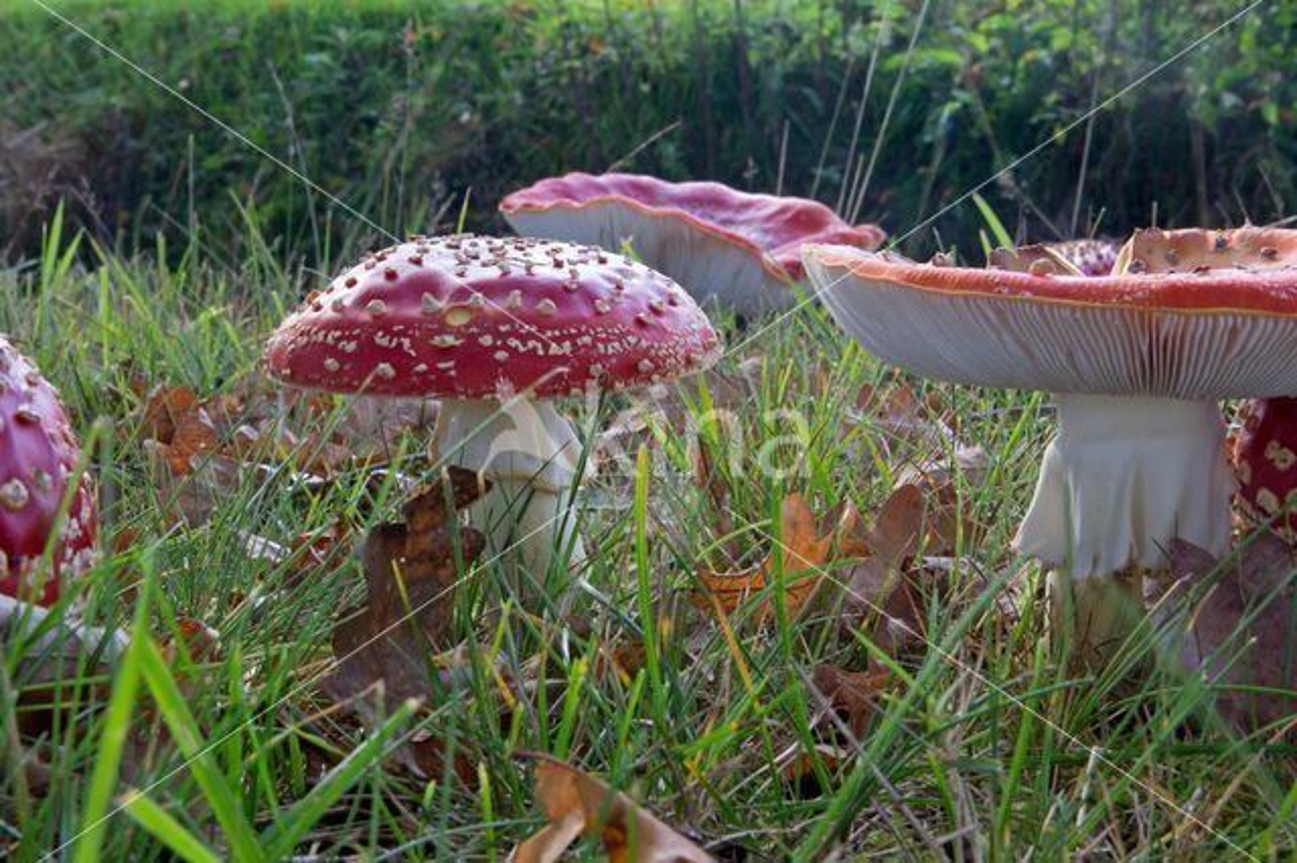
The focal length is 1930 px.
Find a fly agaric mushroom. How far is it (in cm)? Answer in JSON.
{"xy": [497, 357], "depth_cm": 45.9}
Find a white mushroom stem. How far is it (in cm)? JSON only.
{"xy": [1125, 501], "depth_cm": 45.7}
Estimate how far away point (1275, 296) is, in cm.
39.2
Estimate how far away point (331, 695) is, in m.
0.415
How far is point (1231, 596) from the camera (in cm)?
44.0
